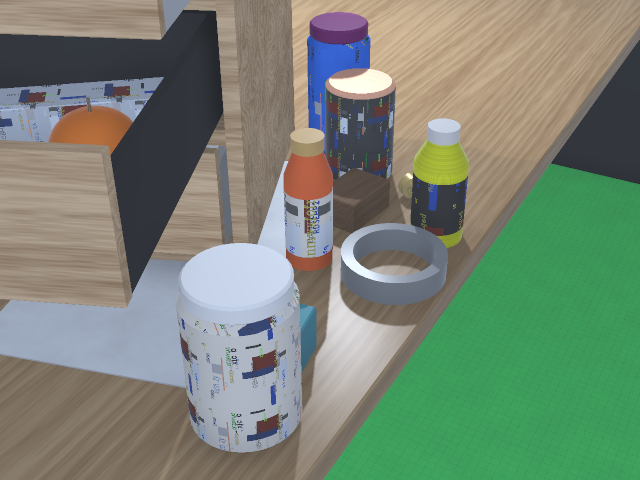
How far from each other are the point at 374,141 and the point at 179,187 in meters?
0.32

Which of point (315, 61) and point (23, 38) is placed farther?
point (315, 61)

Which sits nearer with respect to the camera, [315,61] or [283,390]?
[283,390]

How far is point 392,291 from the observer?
766 millimetres

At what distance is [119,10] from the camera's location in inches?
22.38

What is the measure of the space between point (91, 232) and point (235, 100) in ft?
0.84

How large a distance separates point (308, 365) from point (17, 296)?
0.825 ft

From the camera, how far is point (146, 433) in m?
0.65

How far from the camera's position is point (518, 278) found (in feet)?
6.18

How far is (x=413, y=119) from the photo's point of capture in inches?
42.85

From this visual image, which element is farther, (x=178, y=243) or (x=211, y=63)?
(x=178, y=243)

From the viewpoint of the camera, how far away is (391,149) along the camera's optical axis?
37.01 inches

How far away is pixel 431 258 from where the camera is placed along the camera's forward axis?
0.82 metres

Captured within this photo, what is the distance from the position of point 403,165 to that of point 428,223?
16.9cm

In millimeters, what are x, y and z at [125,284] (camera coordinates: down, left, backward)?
(27, 119, -534)

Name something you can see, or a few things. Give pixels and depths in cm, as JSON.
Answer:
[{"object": "jar", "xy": [241, 346], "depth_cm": 56.7}]

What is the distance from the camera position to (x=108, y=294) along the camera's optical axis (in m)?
0.54

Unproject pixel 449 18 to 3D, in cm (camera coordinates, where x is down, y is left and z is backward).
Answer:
(-35.5, -20.7, -139.7)
